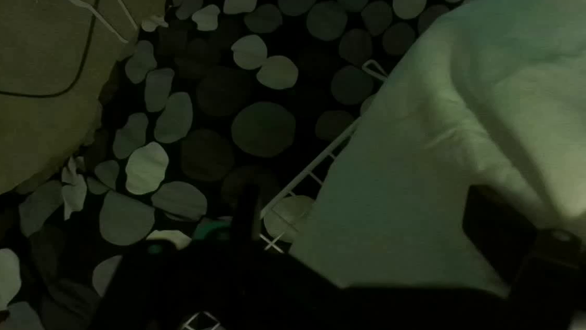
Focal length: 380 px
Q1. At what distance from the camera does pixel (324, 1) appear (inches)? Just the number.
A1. 19.0

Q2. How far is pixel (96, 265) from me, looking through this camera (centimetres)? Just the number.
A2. 57.5

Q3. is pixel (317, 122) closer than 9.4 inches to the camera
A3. No

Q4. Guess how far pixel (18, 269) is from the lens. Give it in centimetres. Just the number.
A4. 64.6

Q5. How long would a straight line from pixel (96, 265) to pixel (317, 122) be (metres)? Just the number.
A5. 0.396

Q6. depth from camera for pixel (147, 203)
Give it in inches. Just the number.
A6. 21.9

